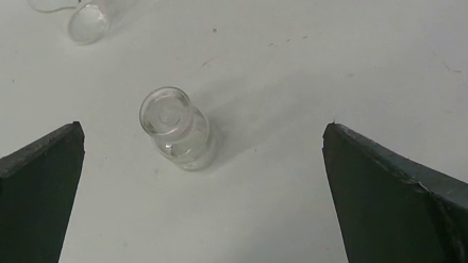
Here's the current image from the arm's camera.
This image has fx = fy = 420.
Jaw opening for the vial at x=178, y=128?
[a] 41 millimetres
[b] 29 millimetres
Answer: [a]
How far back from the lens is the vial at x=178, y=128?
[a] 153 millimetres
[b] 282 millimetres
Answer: [b]
